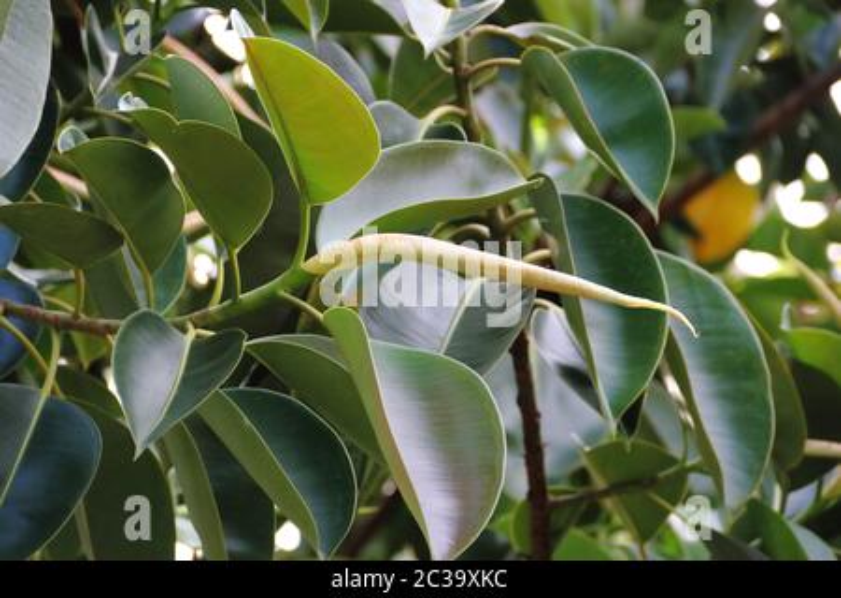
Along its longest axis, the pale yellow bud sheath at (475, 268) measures 0.171 metres.
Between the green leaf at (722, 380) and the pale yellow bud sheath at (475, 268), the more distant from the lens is the green leaf.
